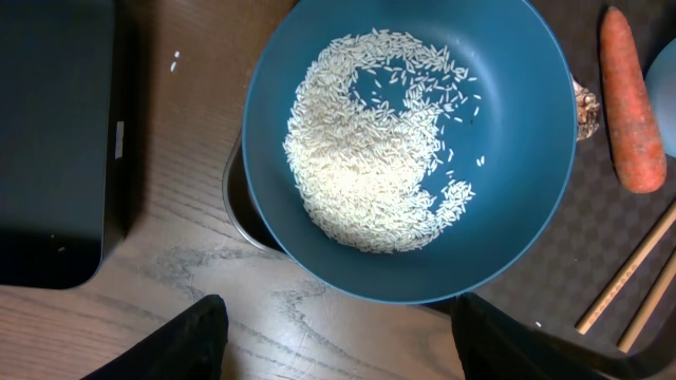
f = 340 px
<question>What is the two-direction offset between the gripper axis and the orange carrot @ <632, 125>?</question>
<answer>20.8 centimeters to the right and 0.8 centimeters up</answer>
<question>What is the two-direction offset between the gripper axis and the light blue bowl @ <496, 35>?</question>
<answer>9.9 centimeters to the right and 6.6 centimeters up</answer>
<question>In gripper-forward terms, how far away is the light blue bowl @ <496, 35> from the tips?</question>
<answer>16.7 centimeters</answer>
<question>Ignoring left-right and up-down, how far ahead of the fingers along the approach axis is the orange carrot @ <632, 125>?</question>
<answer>16.8 centimeters</answer>
